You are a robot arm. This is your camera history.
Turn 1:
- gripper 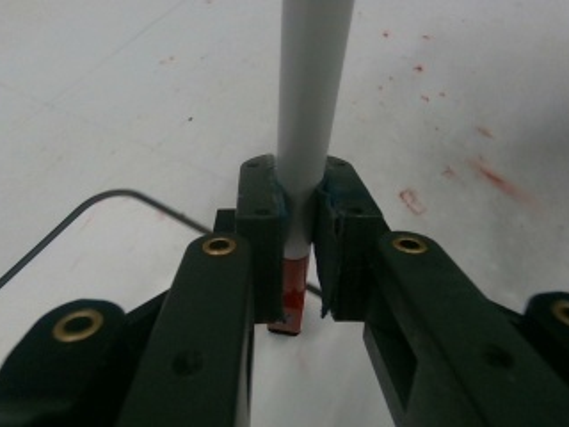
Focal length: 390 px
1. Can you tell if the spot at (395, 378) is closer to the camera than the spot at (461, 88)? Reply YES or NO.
YES
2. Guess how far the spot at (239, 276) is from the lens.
6.6 centimetres
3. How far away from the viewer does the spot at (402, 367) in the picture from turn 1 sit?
7.2 centimetres
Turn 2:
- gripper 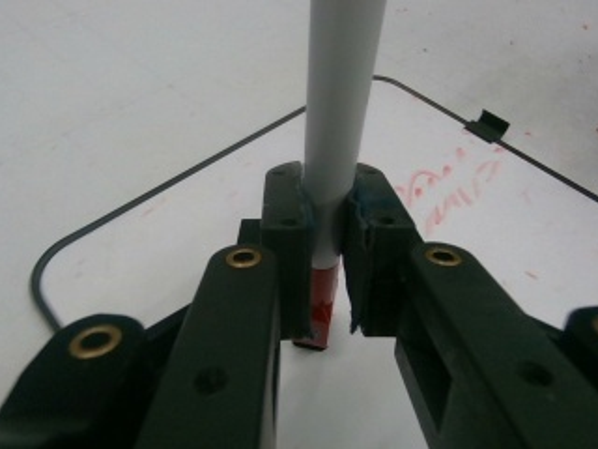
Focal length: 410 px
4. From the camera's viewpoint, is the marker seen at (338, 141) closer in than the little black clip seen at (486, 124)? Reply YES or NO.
YES
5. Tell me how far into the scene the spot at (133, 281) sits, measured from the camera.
14.2 centimetres
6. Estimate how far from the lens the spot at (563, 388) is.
4.8 centimetres
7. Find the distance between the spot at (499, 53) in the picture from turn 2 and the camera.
27.2 centimetres
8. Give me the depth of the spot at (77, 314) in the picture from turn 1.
5.9 centimetres
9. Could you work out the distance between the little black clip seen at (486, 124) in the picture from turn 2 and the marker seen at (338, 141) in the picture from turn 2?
16.3 centimetres
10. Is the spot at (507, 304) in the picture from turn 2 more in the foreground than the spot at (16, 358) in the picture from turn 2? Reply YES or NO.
YES
